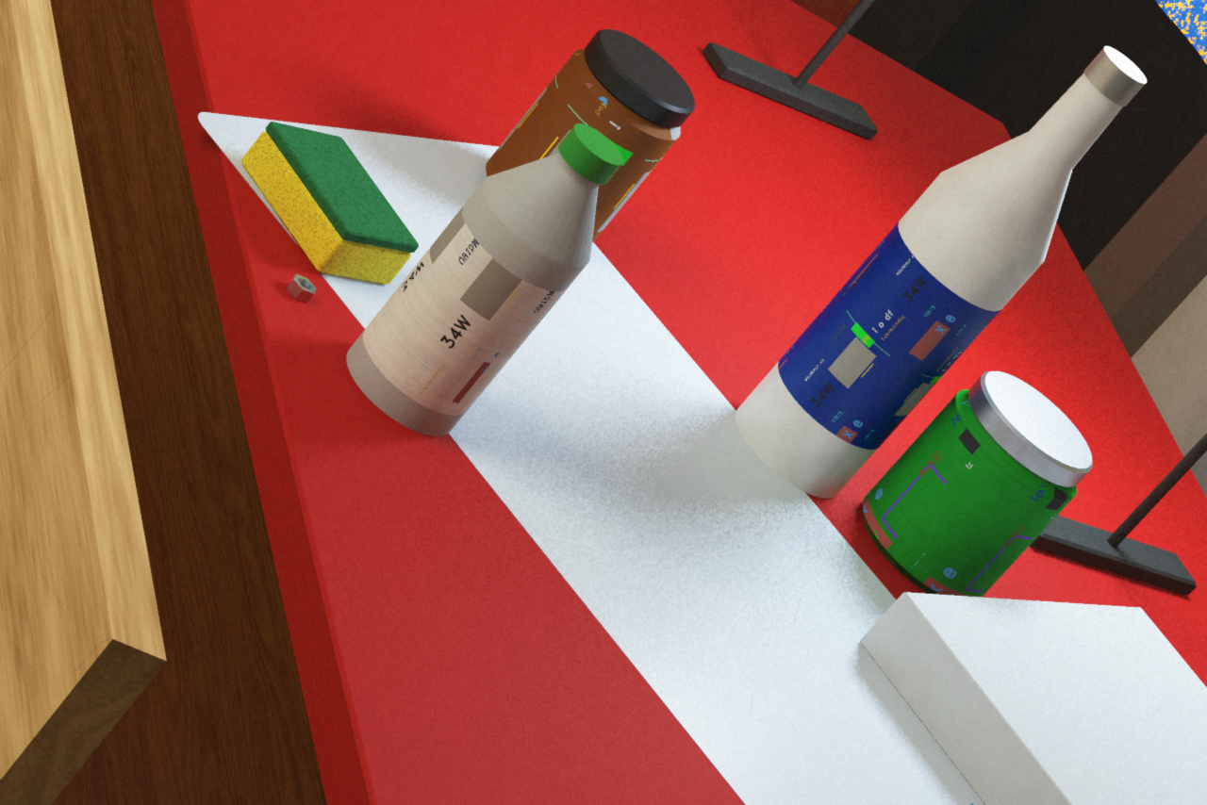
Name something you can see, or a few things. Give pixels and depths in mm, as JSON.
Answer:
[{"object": "nut", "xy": [301, 288], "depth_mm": 1855}, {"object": "jar", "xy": [977, 486], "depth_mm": 2052}]

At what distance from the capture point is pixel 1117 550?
2298 mm

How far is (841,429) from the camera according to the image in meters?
2.063

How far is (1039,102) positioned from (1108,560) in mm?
2353

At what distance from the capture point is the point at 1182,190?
126.83 inches

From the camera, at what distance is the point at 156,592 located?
304.5cm

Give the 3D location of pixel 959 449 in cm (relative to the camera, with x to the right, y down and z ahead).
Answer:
(20.0, 2.6, 205.6)

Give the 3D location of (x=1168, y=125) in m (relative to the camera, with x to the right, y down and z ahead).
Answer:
(0.672, -0.329, 4.347)

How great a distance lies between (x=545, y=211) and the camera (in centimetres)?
178.1

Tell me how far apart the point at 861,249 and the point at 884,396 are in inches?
16.40

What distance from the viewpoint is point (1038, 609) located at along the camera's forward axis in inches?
81.20

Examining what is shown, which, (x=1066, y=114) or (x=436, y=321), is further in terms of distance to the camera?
(x=1066, y=114)

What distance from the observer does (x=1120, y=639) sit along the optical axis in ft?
6.912

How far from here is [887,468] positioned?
7.195 feet

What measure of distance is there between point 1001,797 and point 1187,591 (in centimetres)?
46.9

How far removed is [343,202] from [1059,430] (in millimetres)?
450

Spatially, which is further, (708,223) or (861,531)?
(708,223)

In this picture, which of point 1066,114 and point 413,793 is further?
point 1066,114
